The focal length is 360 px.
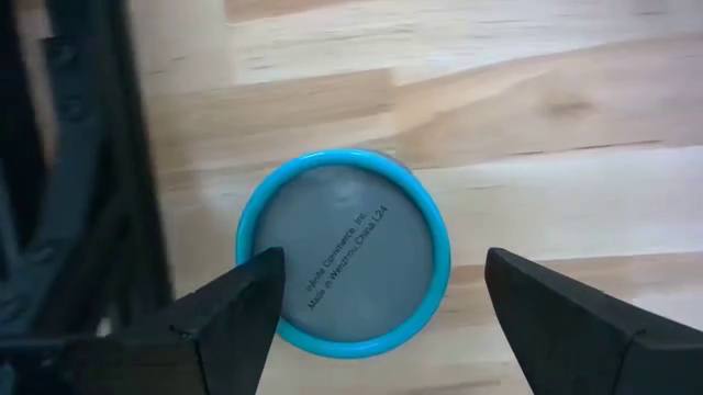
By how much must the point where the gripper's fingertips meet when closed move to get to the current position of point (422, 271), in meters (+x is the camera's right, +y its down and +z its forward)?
(0.012, 0.004, 0.006)

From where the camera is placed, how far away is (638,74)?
0.461 feet

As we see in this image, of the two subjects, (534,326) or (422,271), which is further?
(422,271)

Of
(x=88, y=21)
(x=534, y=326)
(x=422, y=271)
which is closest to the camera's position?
(x=534, y=326)

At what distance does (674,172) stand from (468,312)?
0.103 m

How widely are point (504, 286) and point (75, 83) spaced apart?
169mm

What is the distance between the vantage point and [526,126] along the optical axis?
0.486 ft

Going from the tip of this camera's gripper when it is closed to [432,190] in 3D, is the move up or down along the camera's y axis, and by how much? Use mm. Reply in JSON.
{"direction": "up", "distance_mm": 24}

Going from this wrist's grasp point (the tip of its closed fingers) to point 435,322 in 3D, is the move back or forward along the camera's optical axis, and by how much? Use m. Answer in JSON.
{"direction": "forward", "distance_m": 0.057}

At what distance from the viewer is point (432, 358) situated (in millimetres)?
170

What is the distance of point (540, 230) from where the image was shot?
0.508 feet

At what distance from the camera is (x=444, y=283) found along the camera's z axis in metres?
0.115

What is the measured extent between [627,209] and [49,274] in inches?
8.65

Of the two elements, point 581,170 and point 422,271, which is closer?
point 422,271

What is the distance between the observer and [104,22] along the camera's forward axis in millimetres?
142

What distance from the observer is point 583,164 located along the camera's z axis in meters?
0.148

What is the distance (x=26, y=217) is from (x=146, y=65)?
8.8 cm

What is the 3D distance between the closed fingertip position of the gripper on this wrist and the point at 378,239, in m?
0.009

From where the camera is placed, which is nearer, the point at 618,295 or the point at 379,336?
the point at 379,336

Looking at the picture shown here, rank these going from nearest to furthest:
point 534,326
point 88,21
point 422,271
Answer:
point 534,326
point 422,271
point 88,21

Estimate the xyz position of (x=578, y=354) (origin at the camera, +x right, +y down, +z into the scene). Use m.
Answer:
(0.044, 0.030, 0.069)

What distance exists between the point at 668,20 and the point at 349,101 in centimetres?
12.7

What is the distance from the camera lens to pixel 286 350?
6.99 inches

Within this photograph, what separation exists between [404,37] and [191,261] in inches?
5.63

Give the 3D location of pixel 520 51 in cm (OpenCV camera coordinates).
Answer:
(6.7, -6.1, 14.3)

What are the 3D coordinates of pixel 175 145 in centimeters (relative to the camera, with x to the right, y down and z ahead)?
(-8.4, -2.6, 16.5)

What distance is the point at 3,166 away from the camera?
0.507 feet
